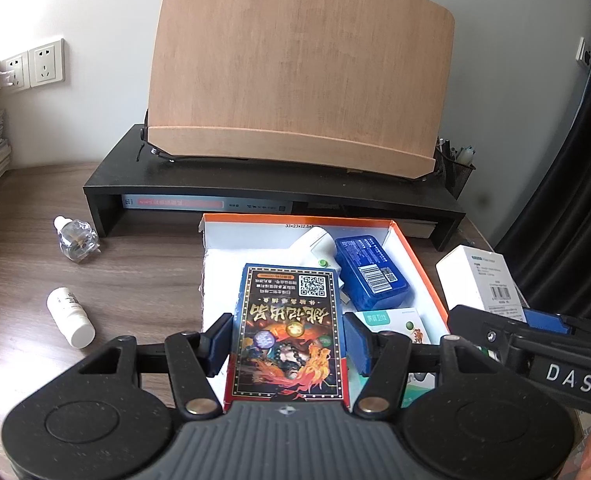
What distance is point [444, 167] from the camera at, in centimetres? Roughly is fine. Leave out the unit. 48
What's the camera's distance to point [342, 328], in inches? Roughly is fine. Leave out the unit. 6
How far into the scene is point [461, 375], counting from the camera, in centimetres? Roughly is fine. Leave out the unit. 7
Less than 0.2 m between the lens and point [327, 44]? No
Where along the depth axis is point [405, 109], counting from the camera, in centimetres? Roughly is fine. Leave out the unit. 34
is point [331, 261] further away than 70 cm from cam No
